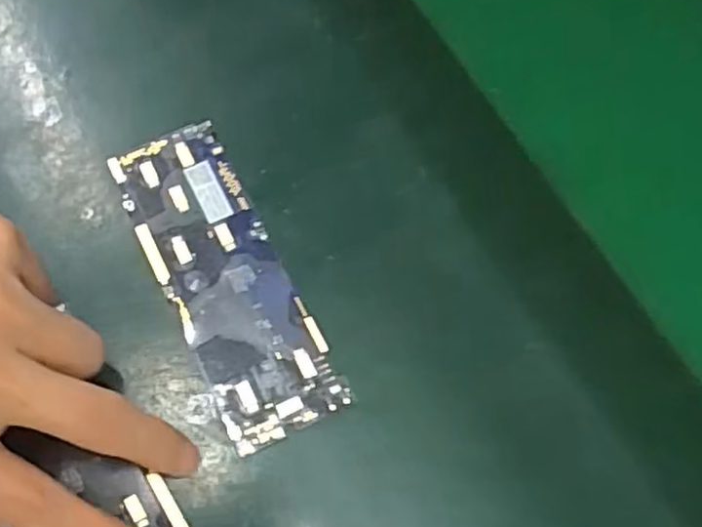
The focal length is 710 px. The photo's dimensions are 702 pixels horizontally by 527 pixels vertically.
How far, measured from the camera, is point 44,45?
285 mm

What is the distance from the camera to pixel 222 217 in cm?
26.6

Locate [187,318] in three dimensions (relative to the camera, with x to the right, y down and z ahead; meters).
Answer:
(-0.060, 0.020, 0.251)

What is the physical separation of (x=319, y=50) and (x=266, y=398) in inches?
5.71

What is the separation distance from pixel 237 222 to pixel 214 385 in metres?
0.063

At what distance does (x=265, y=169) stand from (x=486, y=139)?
0.283ft

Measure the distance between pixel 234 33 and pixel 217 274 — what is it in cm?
10.3

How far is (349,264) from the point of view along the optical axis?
27.0 cm

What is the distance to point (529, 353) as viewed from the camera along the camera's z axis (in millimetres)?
266

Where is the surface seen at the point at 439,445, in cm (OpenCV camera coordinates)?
(3.0, 6.3, 25.2)

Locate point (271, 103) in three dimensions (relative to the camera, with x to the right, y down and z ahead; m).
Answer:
(-0.033, -0.064, 0.286)

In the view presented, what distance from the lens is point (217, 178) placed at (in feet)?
0.888

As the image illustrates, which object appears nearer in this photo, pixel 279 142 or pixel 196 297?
pixel 196 297

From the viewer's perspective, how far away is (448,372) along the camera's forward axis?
0.856ft

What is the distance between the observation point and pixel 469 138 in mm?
289

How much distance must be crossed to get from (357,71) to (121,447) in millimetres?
177

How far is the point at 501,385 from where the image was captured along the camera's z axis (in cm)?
26.1

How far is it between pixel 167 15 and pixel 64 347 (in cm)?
16.3

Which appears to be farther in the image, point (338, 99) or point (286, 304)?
point (338, 99)

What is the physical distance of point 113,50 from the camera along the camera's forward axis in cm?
28.7

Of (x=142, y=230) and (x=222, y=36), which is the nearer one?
(x=142, y=230)
